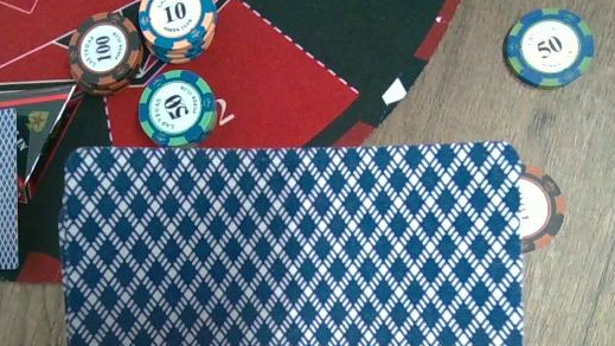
Query: Which is nearer to bumping into the bottom border of the picture: the teal-rimmed chip at (550, 47) or the blue diamond-backed playing card at (294, 320)?
Result: The blue diamond-backed playing card
Query: Which would survive longer if the image were gradually cropped from the left: the blue diamond-backed playing card at (294, 320) or the teal-rimmed chip at (550, 47)?
Result: The teal-rimmed chip
Query: If the camera image is displayed rotated a half-turn, which side, left or right, would the blue diamond-backed playing card at (294, 320) be on relative to the teal-rimmed chip at (550, 47)?
Result: Right
Query: If the robot must leave behind whichever item appears nearer the top of the photo, which of the blue diamond-backed playing card at (294, 320) or the teal-rimmed chip at (550, 47) does it take?
Result: The blue diamond-backed playing card
